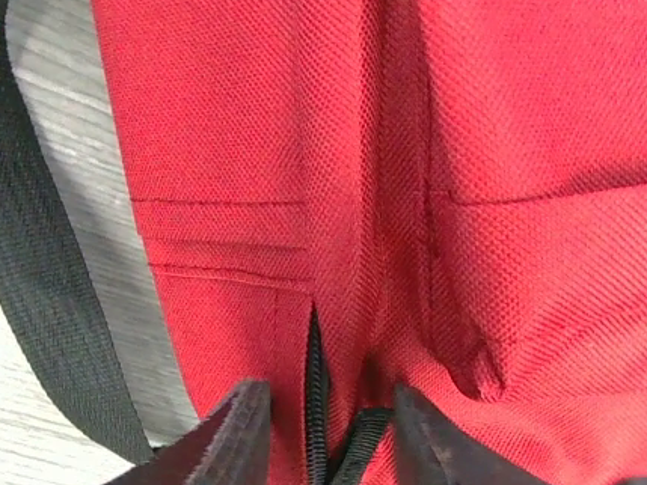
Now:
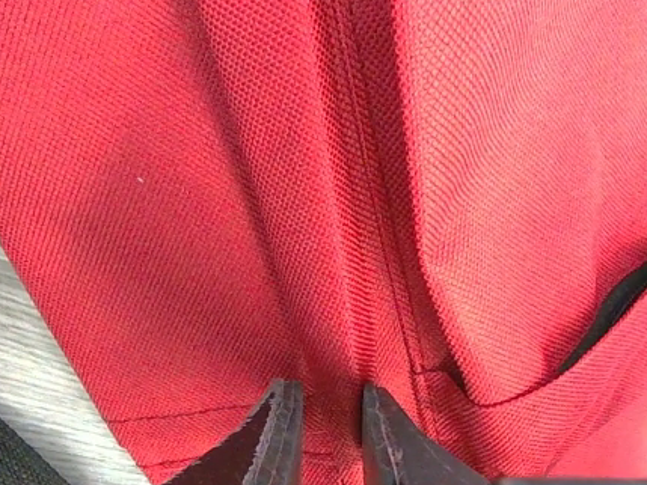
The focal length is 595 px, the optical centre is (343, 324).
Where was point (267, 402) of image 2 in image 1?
on the gripper
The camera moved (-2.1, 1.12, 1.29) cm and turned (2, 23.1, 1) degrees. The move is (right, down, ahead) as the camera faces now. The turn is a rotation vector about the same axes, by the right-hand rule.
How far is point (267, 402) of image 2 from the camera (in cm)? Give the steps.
Same point in image 1: it moves with the camera, so can't triangulate
Estimated depth ~ 12.3 cm
